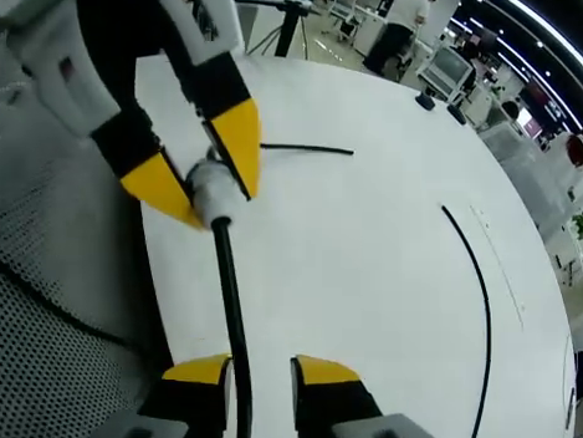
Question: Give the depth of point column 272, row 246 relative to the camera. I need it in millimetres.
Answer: 249 mm

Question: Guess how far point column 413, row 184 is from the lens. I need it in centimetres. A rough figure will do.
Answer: 40 cm

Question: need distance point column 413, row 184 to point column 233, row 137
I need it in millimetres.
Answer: 376 mm

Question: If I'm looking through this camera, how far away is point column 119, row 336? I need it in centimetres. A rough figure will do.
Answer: 15 cm

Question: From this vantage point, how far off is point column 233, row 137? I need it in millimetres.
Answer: 105 mm

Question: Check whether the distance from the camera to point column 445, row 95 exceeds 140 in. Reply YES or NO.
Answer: NO

